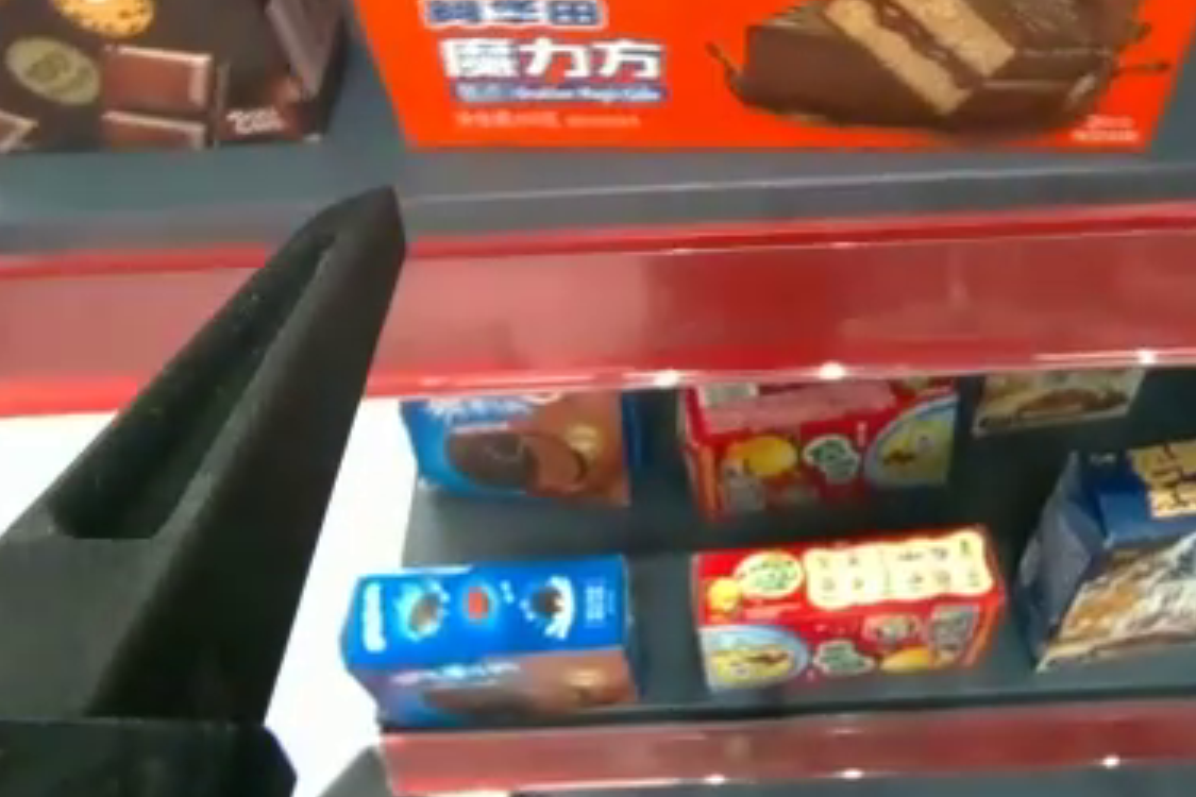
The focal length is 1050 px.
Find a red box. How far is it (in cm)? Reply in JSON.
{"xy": [846, 610], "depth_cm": 48.4}
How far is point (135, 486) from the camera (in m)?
0.084
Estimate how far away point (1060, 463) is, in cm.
60.7
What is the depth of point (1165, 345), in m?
0.239
